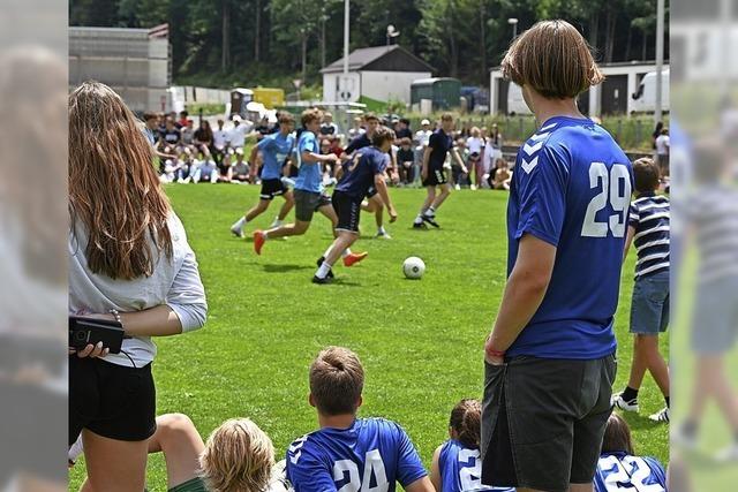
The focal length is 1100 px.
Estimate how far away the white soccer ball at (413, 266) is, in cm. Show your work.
Opposite edges: (401, 267), (426, 267)
Actual size ≈ 29.5 cm
Size in pixels = 426 - 401 = 25 px
Distance = focal length · actual size / size in pixels = 1100 · 29.5 / 25 = 1298.0 cm
